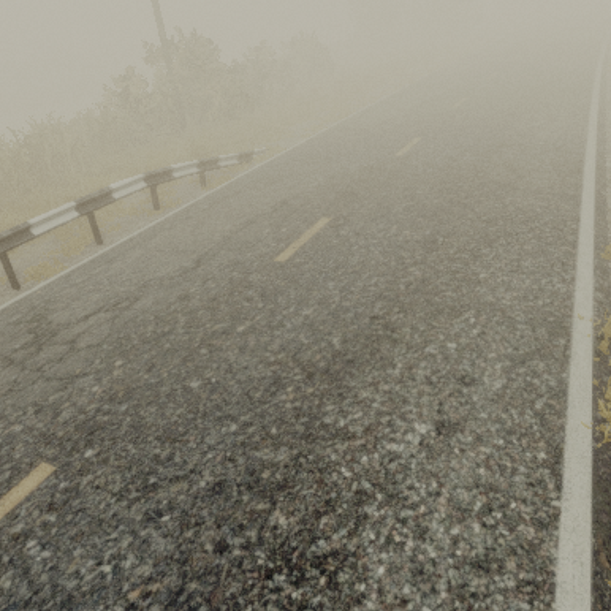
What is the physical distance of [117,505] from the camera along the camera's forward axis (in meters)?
3.49

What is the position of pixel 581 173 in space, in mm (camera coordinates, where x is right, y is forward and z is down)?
(4729, 9401, -2290)

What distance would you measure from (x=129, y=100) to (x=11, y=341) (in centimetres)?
1424

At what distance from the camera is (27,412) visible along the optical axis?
4.55m

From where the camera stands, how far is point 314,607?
9.30ft

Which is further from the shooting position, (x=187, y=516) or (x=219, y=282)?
(x=219, y=282)

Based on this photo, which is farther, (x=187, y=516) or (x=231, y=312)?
(x=231, y=312)

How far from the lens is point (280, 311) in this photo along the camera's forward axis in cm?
583

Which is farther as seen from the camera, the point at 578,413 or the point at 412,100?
the point at 412,100

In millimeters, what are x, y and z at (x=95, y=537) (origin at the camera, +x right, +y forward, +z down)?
(-1426, 3269, 1570)

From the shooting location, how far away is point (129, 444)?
4048 millimetres

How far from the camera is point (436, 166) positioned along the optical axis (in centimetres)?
1049

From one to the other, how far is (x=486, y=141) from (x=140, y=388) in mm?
10134

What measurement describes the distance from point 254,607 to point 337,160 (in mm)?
10581

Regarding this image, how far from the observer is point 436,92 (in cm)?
1966

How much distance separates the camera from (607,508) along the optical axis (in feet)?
11.3

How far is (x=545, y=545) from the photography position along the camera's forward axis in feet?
10.4

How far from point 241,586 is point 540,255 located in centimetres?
541

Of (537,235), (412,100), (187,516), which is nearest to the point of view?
(187,516)

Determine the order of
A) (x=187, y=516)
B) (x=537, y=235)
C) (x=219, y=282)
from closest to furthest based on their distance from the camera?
1. (x=187, y=516)
2. (x=219, y=282)
3. (x=537, y=235)

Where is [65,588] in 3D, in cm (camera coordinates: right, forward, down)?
(-149, 296, 174)

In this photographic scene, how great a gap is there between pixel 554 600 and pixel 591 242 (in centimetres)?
518
